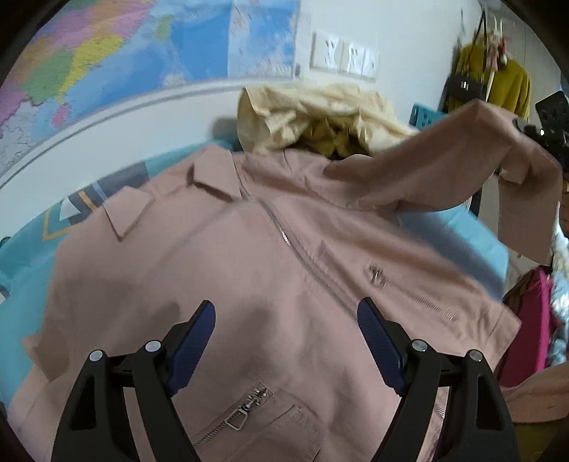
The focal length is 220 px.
nearer the camera? the spot at (x=147, y=242) or the spot at (x=320, y=426)
the spot at (x=320, y=426)
camera to the jacket seen at (x=221, y=269) distance pls
In mm, please.
about 184 millimeters
what's the gap in depth from the spot at (x=115, y=340) to the spot at (x=394, y=102)
In mm, please.
about 388 millimeters
how far is it the slanted zip seen at (x=302, y=256) to the spot at (x=117, y=219)
In mm, please.
about 202 millimeters
